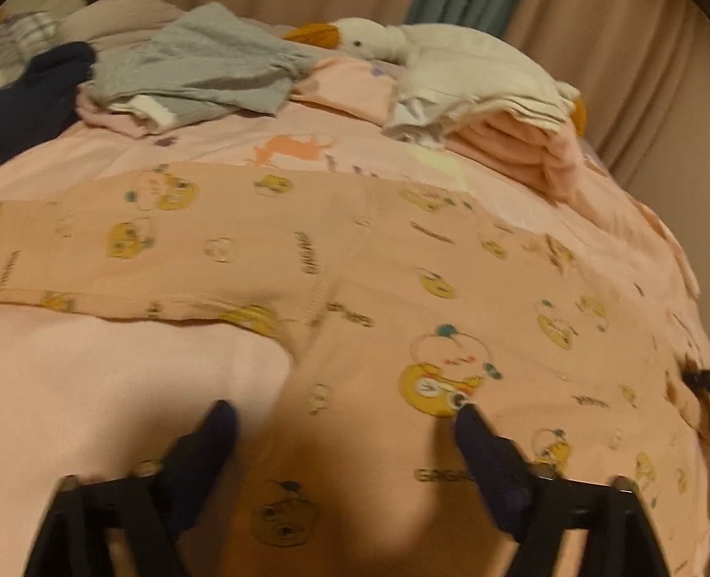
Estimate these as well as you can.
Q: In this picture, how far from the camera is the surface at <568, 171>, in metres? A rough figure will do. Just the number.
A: 0.34
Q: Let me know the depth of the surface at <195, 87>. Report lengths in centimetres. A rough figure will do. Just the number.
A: 25
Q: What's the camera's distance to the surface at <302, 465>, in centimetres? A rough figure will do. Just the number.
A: 9
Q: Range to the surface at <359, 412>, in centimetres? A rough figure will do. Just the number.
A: 11
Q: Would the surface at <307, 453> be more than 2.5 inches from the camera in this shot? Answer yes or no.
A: Yes.
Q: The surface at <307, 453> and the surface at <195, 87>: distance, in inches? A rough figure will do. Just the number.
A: 14
